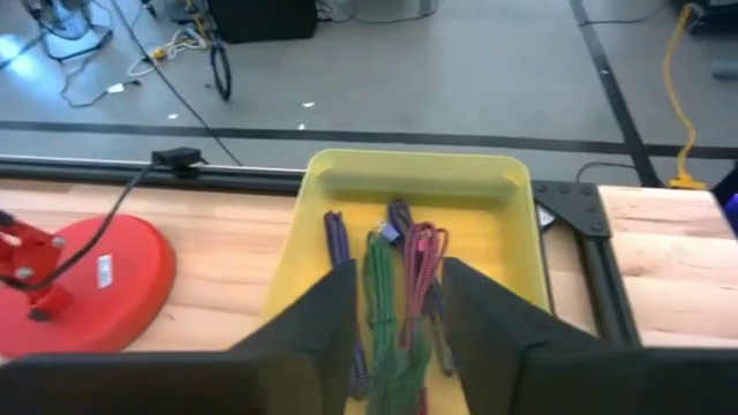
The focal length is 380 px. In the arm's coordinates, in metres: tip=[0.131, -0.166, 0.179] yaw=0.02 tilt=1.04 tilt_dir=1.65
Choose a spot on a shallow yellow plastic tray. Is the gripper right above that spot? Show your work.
Shallow yellow plastic tray: pixel (465, 191)
Going straight down, the gripper lands at: (409, 404)
Offset right in the picture: about 0.066 m
Offset up in the picture: about 0.180 m
Picture right, in the arm's axes = (cos(yaw), sin(yaw)) = (cos(0.02), sin(0.02)) = (1.000, 0.020)
Picture up, in the arm's axes = (-sin(yaw), cos(yaw)) = (-0.020, 1.000)
Move = offset right * picture right + offset up * picture up = 0.066 * (1.000, 0.020) + 0.180 * (-0.020, 1.000) = (0.062, 0.181) m
New position = tip + move = (0.131, -0.166) + (0.062, 0.181) = (0.193, 0.015) m
Distance to move = sqrt(0.062^2 + 0.181^2) = 0.191 m
Lined up (within 0.02 m)? 0.191 >= 0.02, so no
